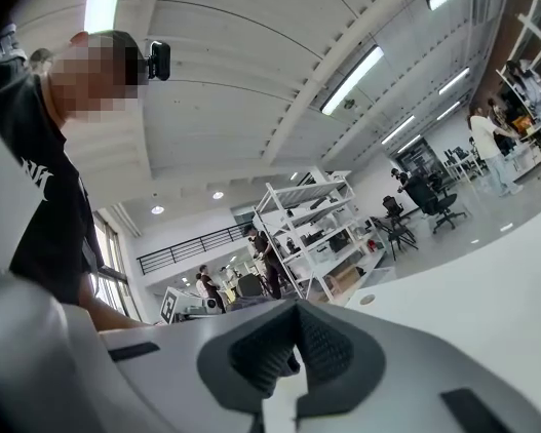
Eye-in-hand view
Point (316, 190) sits 3.03 m from the camera.
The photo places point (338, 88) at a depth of 1.71 m.
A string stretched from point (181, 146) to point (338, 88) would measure 2.39 m.
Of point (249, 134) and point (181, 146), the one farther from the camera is point (249, 134).
